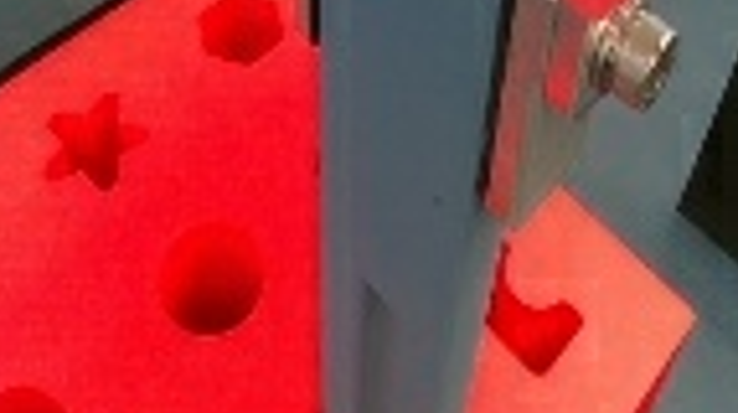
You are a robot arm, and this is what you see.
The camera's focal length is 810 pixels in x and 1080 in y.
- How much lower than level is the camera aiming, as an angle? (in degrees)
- 48°
